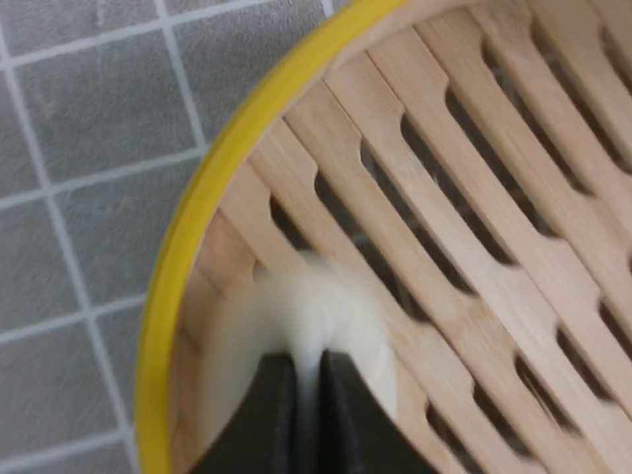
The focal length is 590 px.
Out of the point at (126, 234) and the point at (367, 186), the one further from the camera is the point at (126, 234).
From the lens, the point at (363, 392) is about 9.8 cm away.
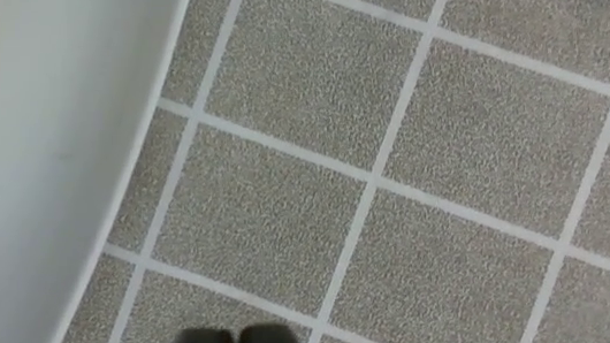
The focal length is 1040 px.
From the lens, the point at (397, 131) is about 27.1 cm away.
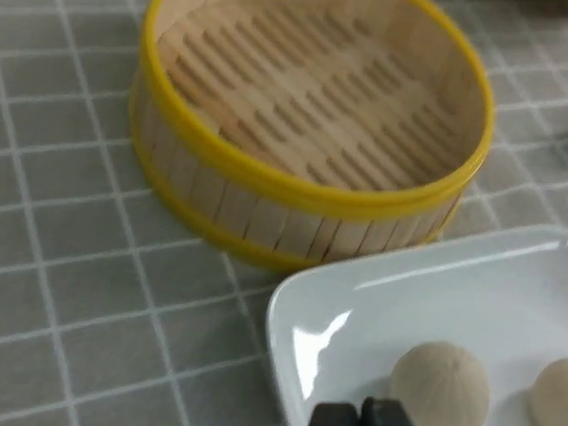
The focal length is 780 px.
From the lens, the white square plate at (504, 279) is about 48.8 cm away.
